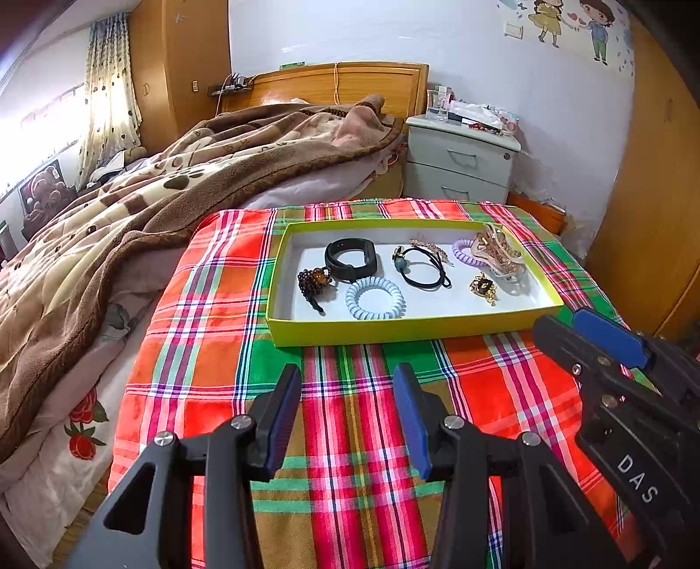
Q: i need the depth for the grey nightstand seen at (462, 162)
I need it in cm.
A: 76.6 centimeters.
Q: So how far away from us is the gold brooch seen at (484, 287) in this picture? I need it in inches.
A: 9.8 inches.
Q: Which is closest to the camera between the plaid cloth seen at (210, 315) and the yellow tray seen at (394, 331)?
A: The yellow tray.
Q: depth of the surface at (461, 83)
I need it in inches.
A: 34.8 inches.
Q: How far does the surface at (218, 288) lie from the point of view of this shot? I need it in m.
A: 0.267 meters.
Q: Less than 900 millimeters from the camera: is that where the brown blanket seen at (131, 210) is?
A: Yes.
